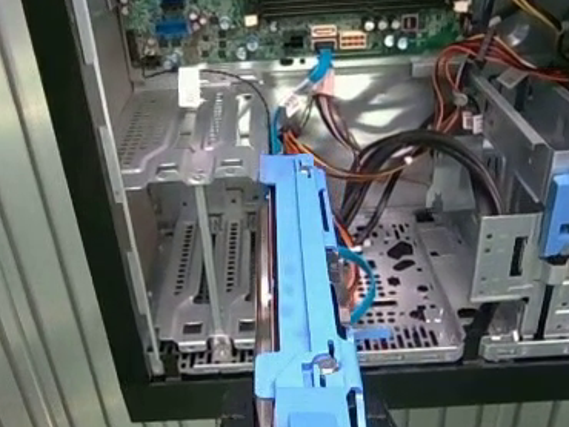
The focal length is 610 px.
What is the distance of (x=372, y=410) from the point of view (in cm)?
14.5

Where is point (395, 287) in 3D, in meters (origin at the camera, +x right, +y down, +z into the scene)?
(0.081, 0.054, 0.448)

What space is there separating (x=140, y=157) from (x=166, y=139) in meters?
0.026

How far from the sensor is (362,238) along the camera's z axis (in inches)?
19.30

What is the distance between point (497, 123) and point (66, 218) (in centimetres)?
35.9

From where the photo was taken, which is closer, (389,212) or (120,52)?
(120,52)

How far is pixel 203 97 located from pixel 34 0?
0.175 m

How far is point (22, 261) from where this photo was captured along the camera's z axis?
0.548 meters

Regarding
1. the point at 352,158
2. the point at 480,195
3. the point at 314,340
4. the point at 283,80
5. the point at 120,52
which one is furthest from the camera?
the point at 352,158

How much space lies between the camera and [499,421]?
675 mm

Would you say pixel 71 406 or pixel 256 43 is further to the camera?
pixel 71 406

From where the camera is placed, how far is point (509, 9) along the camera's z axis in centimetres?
42.7

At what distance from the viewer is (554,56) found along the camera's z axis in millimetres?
444

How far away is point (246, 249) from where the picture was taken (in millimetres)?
465

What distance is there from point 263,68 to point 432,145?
132 mm

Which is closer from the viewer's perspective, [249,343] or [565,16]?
[249,343]

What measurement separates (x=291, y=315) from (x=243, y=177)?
16.6 centimetres

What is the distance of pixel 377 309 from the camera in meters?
0.430

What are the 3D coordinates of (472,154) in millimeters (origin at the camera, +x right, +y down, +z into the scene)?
(120, -38, 392)

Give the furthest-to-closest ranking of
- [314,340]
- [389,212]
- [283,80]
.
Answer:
[389,212], [283,80], [314,340]

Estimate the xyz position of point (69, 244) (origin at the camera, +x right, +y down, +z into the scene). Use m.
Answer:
(-0.193, 0.028, 0.542)

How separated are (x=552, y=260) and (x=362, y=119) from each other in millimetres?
184

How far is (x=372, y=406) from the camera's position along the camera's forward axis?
148 mm
